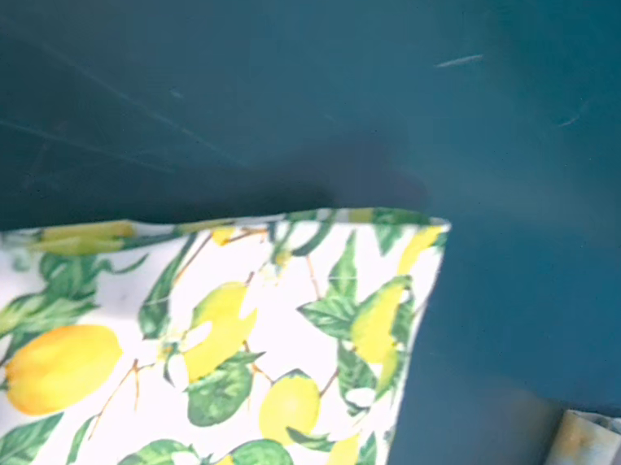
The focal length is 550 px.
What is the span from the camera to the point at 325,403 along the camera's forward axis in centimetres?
17.0

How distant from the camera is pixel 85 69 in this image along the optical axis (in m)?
0.093

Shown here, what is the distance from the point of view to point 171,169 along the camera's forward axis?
115 mm

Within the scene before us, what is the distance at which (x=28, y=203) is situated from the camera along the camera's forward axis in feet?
0.300

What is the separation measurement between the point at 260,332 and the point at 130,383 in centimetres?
3.8

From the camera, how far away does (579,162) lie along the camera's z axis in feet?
0.912

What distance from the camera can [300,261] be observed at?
14.6cm

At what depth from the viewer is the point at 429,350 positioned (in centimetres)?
22.7

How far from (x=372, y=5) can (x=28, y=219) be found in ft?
0.336

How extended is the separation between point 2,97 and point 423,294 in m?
0.144

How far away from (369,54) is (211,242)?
0.221ft

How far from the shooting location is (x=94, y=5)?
91mm

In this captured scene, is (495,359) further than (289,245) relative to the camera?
Yes

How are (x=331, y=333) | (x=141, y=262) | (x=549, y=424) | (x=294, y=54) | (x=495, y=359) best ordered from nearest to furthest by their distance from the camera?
1. (x=141, y=262)
2. (x=294, y=54)
3. (x=331, y=333)
4. (x=495, y=359)
5. (x=549, y=424)

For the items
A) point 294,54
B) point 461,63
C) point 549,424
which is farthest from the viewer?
point 549,424

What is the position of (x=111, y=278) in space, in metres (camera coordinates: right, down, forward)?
(-0.039, 0.009, 0.103)

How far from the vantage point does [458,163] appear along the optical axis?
204 mm

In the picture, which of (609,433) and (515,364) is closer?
(515,364)

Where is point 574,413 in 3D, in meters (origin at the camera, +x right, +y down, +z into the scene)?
(0.133, 0.089, 0.363)

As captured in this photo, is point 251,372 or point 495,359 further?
point 495,359

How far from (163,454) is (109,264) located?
4.9 centimetres

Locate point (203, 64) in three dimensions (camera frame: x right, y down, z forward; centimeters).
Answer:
(-2.2, -3.3, 11.3)
